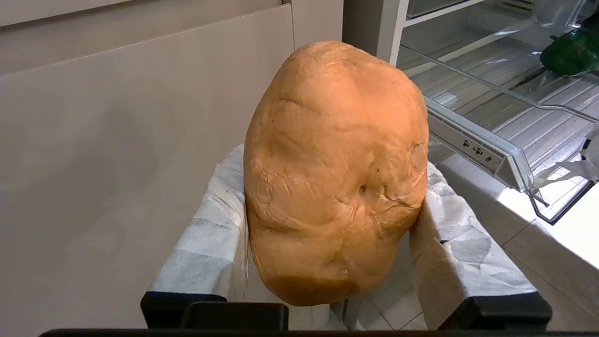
1. Distance, the orange-tan bread @ (334, 164) to the point @ (573, 52)? Roughly is fine. Reply in plain English.
It comes to 709 millimetres.
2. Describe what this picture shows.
A gripper with two pale, wrapped fingers holds up a rounded, orange-tan item that looks like bread, with pale cabinet panels behind it and what looks like an open fridge or freezer to the right.
3. Estimate depth: the point at (478, 253). Roughly is fine. Reply in plain English.
About 89 millimetres.
4. is the camera less than 440 millimetres away from the point @ (573, 52)
no
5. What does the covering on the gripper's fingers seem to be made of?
It seems to be a wrinkled, whitish paper or tape.
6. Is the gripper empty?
No, it's holding something.
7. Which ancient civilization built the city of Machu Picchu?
The Inca
8. Can you see whether the point at (379, 33) or the orange-tan bread @ (334, 164) is farther from the camera? Reply in plain English.
The point at (379, 33) is farther.
